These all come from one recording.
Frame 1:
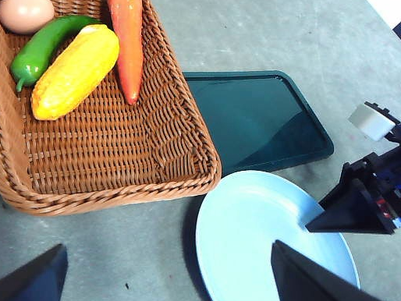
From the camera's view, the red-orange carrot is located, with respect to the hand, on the left.
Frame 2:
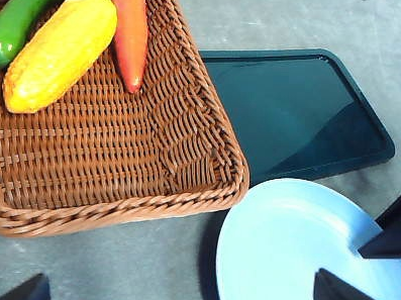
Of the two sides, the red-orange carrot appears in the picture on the left.
